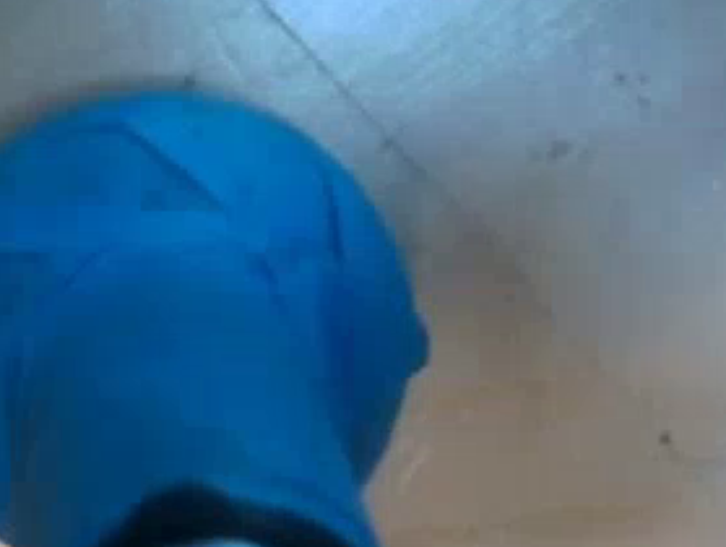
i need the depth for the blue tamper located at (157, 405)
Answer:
3.9 inches.
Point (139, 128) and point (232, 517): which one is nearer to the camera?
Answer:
Point (232, 517).
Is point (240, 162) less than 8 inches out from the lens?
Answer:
Yes.
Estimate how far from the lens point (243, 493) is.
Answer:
3.5 inches.
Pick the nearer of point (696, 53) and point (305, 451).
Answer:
Point (305, 451).
